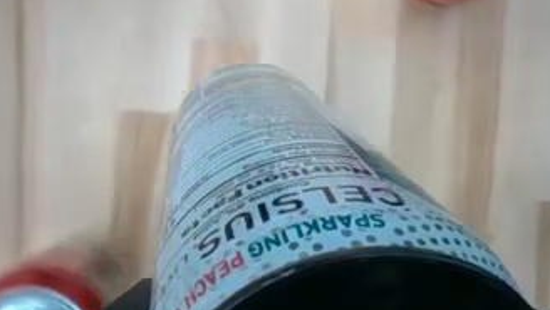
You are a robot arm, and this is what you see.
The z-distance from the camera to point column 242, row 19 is 35.0 cm.
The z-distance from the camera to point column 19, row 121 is 32.4 cm.
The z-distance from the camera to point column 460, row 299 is 6.9 cm.
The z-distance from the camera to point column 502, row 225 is 38.2 cm.
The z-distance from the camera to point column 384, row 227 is 6.7 cm.
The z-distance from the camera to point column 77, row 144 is 33.0 cm.
